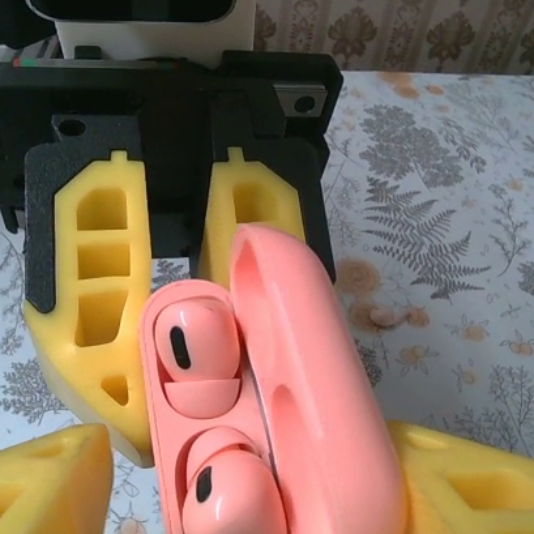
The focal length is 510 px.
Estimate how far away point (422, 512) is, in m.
0.07
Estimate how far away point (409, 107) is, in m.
0.61
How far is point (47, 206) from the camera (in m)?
0.11
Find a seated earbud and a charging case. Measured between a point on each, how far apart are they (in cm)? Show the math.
Seated earbud: at (234, 513), depth ≈ 6.9 cm
Charging case: at (304, 411), depth ≈ 7.0 cm
Gap across the image ≈ 1.7 cm
Depth gap = 7.0 - 6.9 = 0.1 cm
Distance = √(gap across the image² + depth gap²) = √(1.7² + 0.1²) = 1.7 cm
